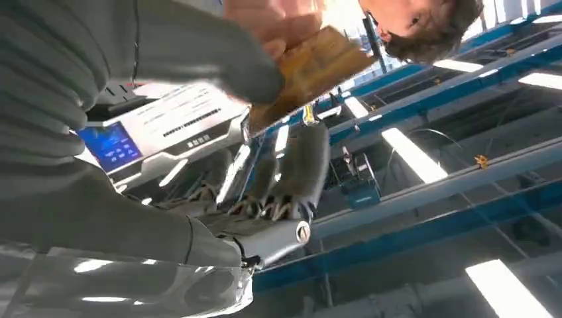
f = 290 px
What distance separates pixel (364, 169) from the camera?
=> Roughly 1.526 m.
